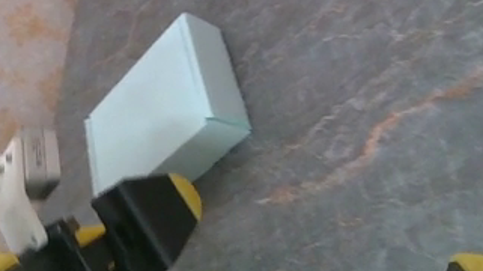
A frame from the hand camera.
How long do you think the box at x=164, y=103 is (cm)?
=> 16.6 cm
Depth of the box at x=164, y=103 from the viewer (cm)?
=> 45.6 cm
